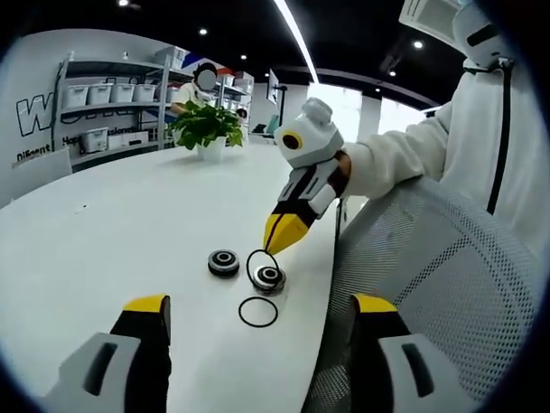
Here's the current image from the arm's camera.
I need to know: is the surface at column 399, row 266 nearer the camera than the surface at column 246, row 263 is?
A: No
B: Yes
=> B
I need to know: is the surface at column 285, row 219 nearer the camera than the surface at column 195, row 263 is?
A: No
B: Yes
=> B
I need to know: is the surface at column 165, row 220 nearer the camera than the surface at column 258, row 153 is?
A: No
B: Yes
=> B
